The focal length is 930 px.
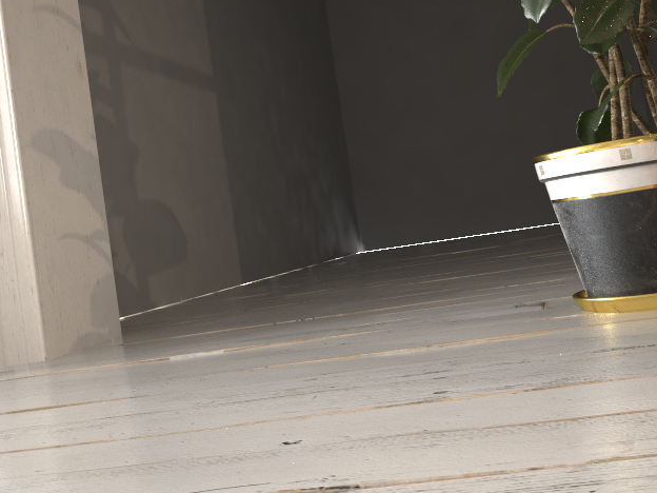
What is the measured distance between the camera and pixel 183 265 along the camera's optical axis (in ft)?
14.7

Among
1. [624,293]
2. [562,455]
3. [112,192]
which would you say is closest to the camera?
[562,455]

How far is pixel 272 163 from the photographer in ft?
19.9

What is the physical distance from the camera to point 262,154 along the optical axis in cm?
591

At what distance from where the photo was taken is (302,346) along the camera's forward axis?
1878 millimetres

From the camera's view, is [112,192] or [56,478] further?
[112,192]

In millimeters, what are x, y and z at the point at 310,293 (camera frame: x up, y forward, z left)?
(-173, 3534, 67)

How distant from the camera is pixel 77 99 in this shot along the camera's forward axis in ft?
9.02

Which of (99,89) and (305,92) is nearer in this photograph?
(99,89)

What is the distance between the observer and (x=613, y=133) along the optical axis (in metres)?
1.72

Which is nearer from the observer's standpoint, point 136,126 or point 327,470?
point 327,470

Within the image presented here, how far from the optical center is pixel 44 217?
2504 mm

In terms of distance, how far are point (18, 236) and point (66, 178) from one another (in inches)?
10.5

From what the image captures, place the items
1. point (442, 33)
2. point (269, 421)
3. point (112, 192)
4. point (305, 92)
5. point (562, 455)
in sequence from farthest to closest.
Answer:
point (442, 33)
point (305, 92)
point (112, 192)
point (269, 421)
point (562, 455)

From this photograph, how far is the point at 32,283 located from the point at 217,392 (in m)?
1.15

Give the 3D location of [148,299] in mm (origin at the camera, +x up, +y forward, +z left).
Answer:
(-222, 4068, 763)

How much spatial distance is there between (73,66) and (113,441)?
1.81m

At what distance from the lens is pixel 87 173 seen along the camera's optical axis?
2758 millimetres

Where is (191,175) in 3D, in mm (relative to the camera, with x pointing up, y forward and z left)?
(359, 4707, 686)

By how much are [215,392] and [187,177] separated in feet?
10.8

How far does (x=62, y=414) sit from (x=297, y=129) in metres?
5.44

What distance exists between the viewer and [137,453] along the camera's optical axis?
1089 millimetres

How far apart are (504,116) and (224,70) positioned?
11.1 feet
